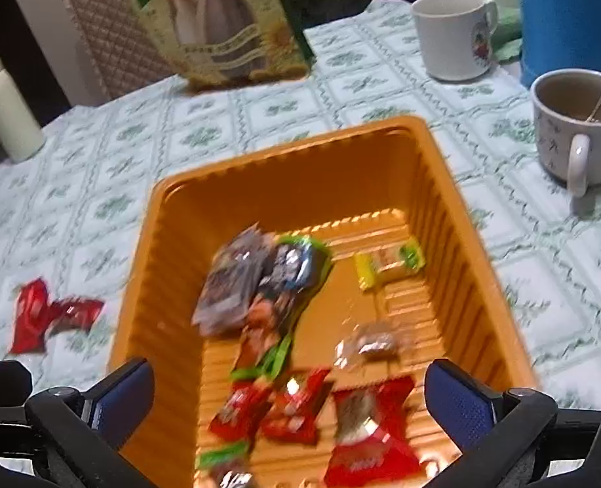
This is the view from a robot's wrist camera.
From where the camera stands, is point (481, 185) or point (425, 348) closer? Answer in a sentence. I'd say point (425, 348).
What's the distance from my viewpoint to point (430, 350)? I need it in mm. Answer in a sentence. The depth is 281mm.
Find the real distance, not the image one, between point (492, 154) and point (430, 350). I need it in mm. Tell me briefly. roughly 200mm
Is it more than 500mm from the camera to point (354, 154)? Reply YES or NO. NO.
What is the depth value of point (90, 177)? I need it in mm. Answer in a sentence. I'd estimate 574mm.
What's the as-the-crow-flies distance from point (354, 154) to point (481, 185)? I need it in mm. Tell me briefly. Looks like 107mm.
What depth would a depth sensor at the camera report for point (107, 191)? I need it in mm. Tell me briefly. Roughly 533mm.
